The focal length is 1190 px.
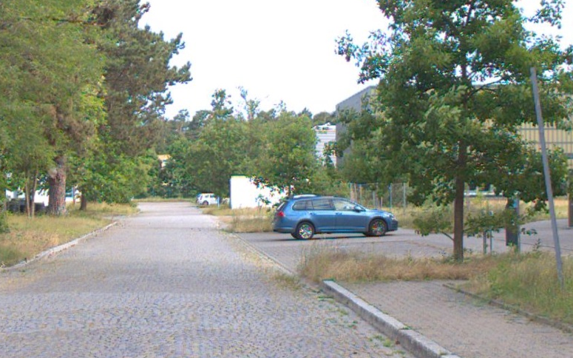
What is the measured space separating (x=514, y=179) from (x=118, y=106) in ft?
116

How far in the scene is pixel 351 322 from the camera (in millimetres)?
15508

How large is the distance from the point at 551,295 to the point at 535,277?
1.32 m

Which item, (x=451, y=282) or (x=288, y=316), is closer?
(x=288, y=316)

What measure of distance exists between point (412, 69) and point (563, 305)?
791 cm

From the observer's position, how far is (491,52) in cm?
2168

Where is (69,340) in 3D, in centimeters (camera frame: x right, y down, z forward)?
(-234, 166, 1269)

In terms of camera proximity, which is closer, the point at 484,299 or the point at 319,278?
the point at 484,299

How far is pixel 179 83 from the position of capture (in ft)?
216

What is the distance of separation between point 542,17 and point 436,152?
282 cm

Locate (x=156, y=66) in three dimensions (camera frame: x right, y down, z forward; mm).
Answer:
(-6330, -5228, 57953)

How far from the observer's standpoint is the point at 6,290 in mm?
20244

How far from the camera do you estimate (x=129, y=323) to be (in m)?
14.4

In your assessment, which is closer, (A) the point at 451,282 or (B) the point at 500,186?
(A) the point at 451,282

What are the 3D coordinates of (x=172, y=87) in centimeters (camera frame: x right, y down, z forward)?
(-675, -517, 7049)

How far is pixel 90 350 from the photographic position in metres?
11.7

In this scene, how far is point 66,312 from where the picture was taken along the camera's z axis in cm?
1554

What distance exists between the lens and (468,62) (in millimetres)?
22200

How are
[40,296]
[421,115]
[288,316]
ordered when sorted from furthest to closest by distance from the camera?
[421,115] > [40,296] > [288,316]

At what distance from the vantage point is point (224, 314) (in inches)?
611

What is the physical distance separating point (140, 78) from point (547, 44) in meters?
37.9

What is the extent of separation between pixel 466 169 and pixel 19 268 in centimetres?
1033

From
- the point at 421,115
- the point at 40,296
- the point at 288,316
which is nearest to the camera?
the point at 288,316
